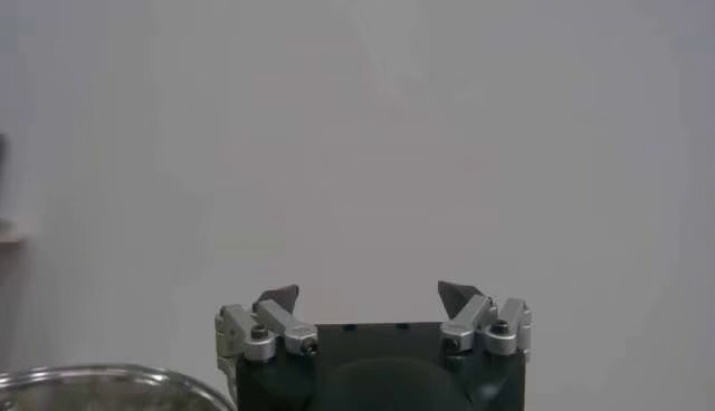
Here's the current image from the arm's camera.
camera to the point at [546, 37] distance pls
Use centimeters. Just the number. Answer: 53.2
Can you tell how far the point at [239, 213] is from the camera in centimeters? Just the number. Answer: 66.2
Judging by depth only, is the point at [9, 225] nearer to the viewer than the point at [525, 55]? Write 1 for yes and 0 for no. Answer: 0
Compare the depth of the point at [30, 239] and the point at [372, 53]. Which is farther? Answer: point at [30, 239]
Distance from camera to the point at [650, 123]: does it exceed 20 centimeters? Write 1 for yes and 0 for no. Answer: 1
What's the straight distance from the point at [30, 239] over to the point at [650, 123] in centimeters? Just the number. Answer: 117.7
